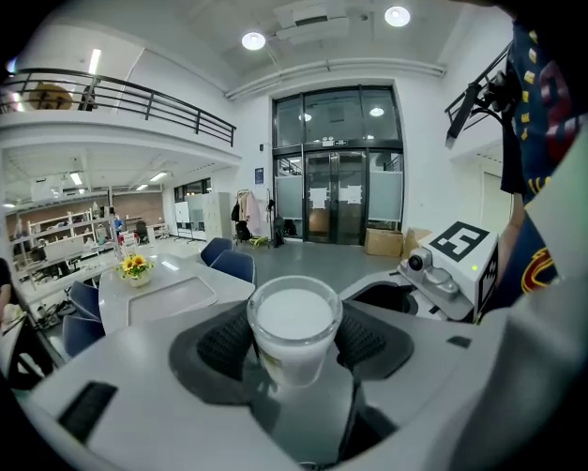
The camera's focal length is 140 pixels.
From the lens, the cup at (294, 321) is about 0.07 m away.
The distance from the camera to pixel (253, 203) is 3.86 m.
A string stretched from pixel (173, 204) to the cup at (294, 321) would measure 7.88 m.
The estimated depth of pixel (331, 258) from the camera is 2.99 m.
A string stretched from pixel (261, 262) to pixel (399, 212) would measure 3.73 m.
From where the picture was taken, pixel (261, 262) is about 2.88 m away.
